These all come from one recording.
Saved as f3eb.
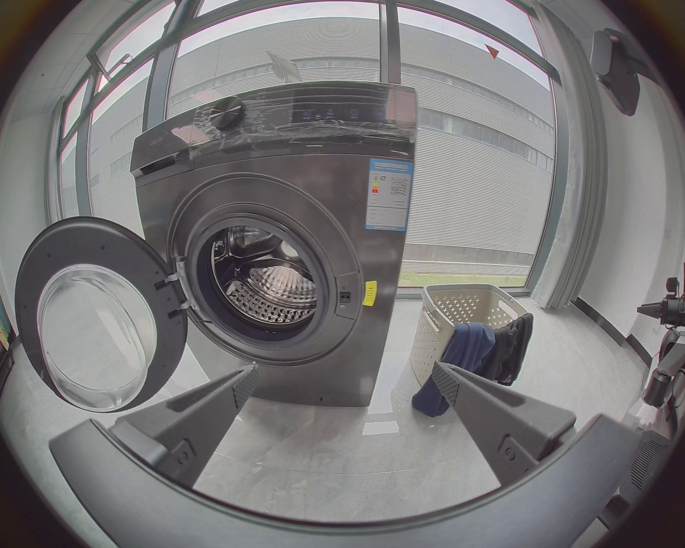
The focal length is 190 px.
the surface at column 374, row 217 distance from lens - 11.2 inches
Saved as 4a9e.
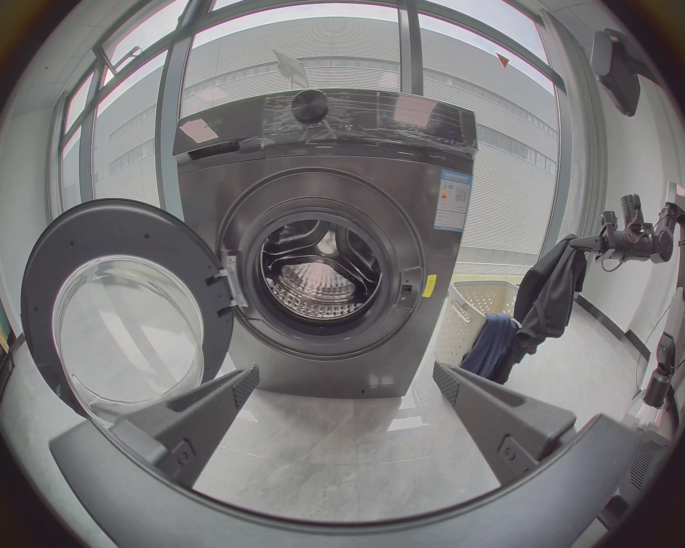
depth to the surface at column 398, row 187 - 11.4 inches
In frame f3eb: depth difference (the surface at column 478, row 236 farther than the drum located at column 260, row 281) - 16.2 inches
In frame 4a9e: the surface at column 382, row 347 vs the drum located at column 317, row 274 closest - The surface at column 382, row 347
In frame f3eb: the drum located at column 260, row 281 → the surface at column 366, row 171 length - 23.0 inches
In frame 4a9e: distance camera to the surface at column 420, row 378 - 25.8 inches
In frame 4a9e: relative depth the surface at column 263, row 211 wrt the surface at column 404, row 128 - 3.2 inches
